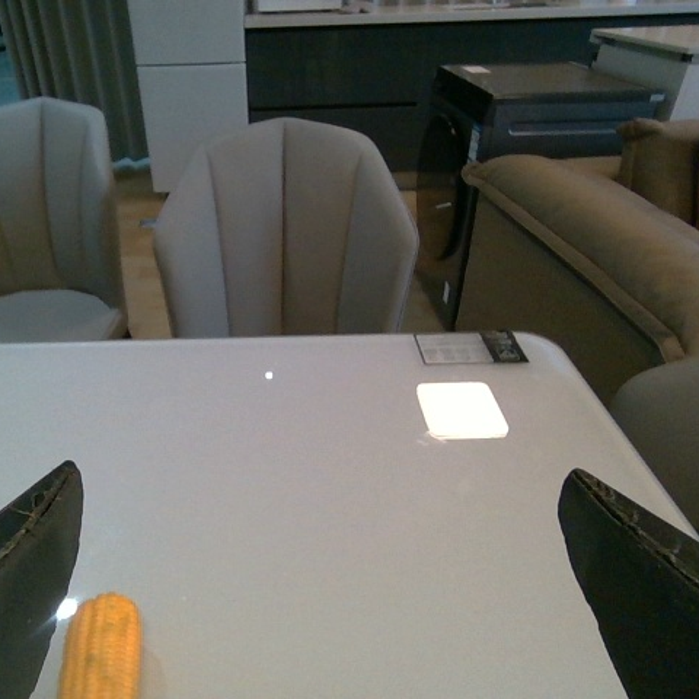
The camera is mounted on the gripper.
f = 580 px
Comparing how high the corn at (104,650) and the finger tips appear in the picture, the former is lower.
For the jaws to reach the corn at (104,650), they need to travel 111 mm left, 261 mm down and 138 mm forward.
